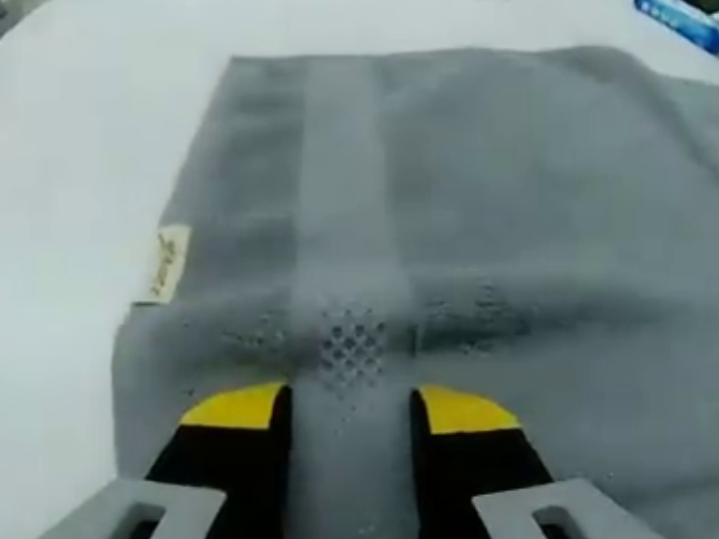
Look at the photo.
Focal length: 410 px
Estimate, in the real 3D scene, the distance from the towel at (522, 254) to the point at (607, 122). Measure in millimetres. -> The point at (607, 122) lies at a distance from the towel at (522, 254) of about 136 mm.
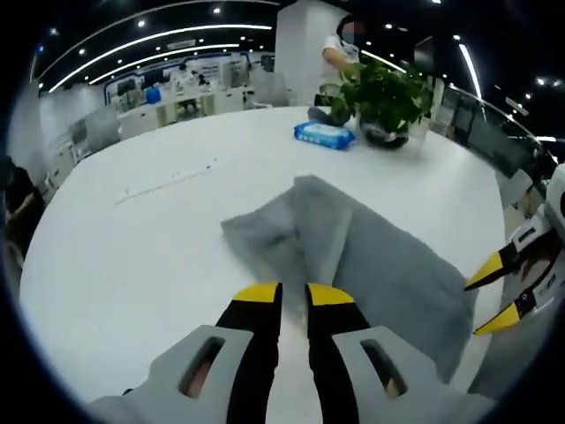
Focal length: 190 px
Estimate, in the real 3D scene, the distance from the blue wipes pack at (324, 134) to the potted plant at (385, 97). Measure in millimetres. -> The potted plant at (385, 97) lies at a distance from the blue wipes pack at (324, 134) of about 233 mm.
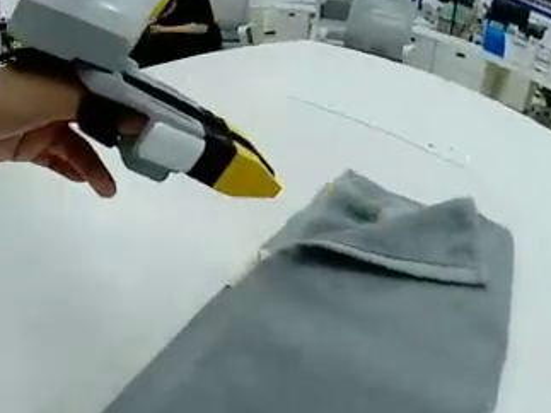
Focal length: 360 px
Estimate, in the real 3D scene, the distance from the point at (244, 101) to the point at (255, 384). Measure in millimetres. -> The point at (255, 384) lies at a distance from the point at (244, 101) of about 481 mm.
